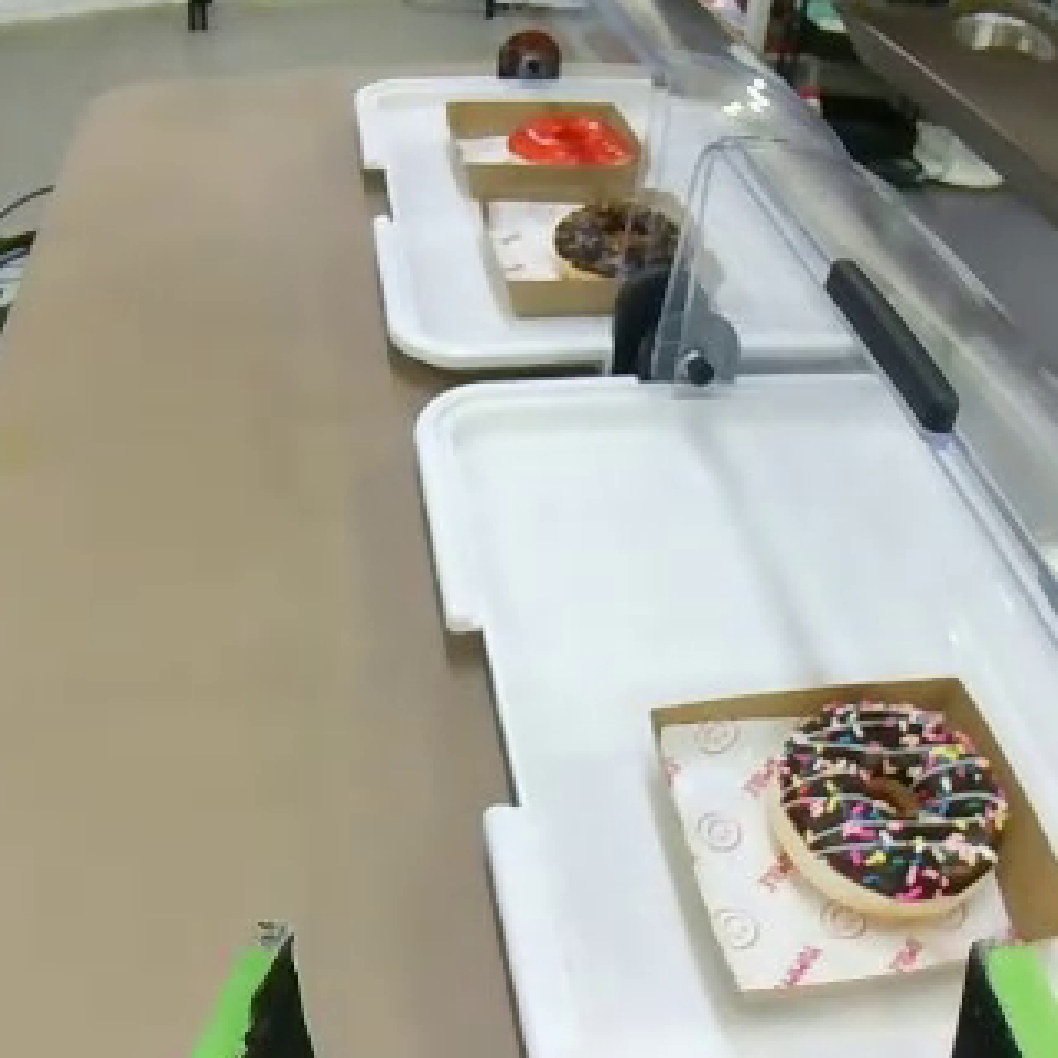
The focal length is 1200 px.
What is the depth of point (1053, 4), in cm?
293.9
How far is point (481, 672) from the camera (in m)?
0.530
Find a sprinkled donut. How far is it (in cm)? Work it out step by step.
Position in the image: (887, 818)
Opposite edges: (803, 724), (967, 887)
Size in pixels = √((967 − 803)² + (887 − 724)²) = 231 px
Actual size ≈ 9.1 cm
Depth = focal length × actual size ÷ size in pixels = 1200 × 9.1 ÷ 231 = 47.3 cm
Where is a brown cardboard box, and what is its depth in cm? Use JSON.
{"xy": [477, 120], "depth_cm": 92.7}
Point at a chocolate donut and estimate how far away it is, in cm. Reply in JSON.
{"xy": [603, 239], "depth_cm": 76.6}
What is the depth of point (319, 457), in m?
0.630
